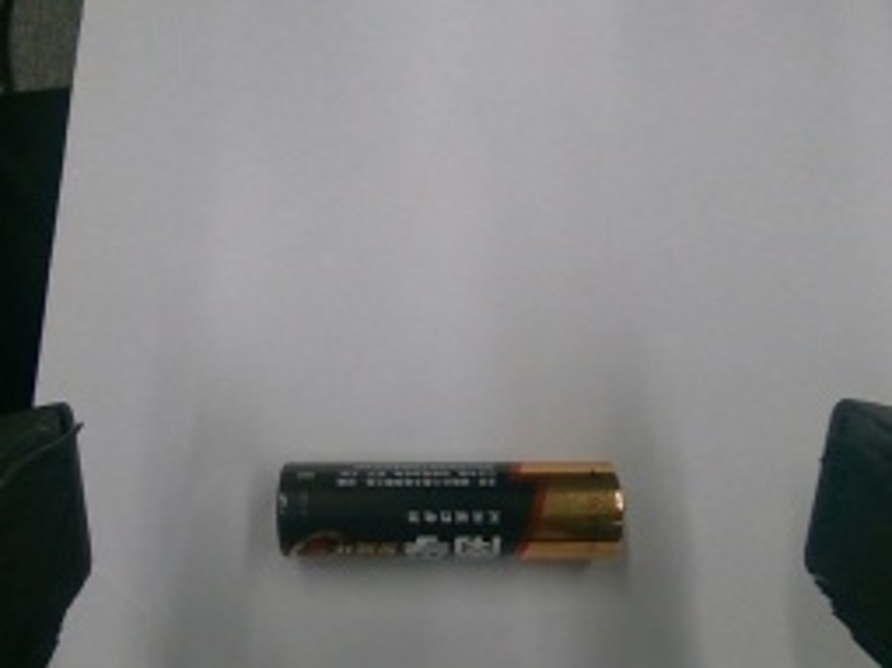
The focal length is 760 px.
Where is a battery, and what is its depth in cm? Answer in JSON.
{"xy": [446, 508], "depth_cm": 10.8}
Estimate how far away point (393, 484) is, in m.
0.11
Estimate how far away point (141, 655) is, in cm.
11.8
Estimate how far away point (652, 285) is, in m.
0.13
